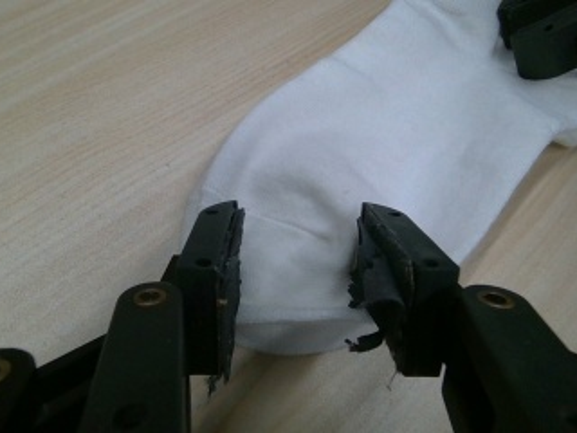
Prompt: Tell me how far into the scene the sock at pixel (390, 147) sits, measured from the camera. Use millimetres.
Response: Looking through the camera, the sock at pixel (390, 147) is about 133 millimetres away.

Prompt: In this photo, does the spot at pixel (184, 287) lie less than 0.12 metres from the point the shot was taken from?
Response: Yes

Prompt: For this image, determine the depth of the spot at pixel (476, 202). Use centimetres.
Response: Relative to the camera, the spot at pixel (476, 202) sits at a depth of 13.0 centimetres.

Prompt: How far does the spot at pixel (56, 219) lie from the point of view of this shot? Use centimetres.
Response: Measured from the camera, the spot at pixel (56, 219) is 10.9 centimetres away.

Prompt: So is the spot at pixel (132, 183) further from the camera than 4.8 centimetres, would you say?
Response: Yes

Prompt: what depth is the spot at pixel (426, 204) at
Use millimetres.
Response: Relative to the camera, the spot at pixel (426, 204) sits at a depth of 124 millimetres.

